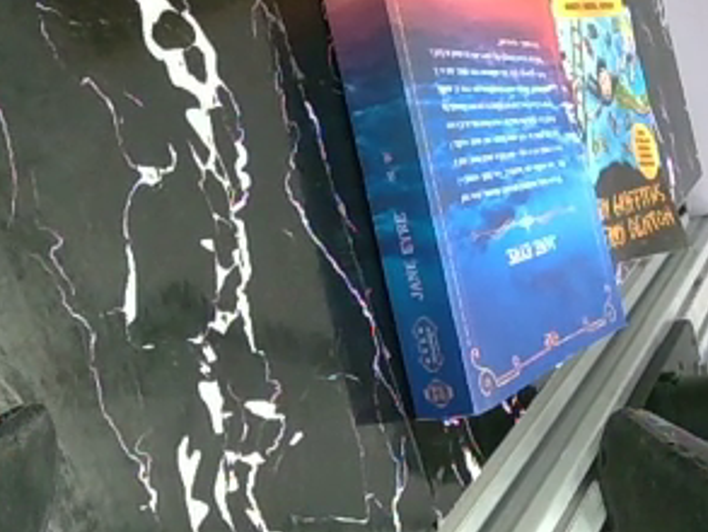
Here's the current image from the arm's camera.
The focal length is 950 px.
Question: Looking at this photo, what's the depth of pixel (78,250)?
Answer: approximately 21.6 centimeters

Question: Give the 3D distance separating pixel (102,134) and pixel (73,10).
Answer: approximately 3.0 centimeters

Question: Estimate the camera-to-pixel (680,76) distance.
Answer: approximately 76.3 centimeters

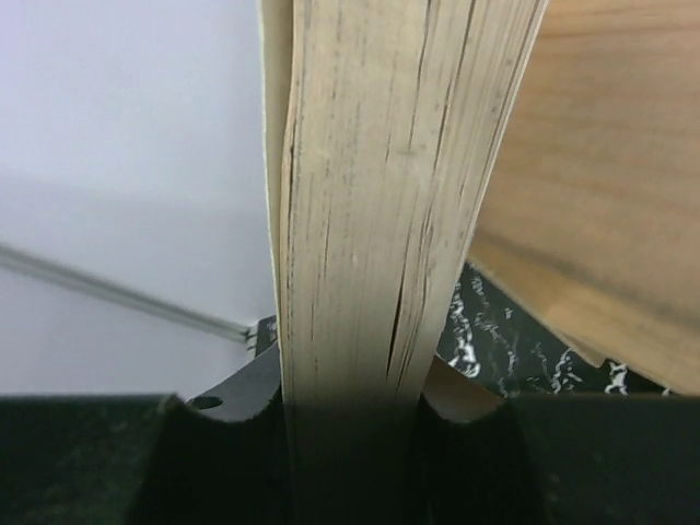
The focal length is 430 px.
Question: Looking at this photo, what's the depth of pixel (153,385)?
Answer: approximately 86.9 centimeters

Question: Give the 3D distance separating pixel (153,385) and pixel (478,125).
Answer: approximately 95.1 centimeters

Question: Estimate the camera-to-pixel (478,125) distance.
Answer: approximately 6.2 centimeters

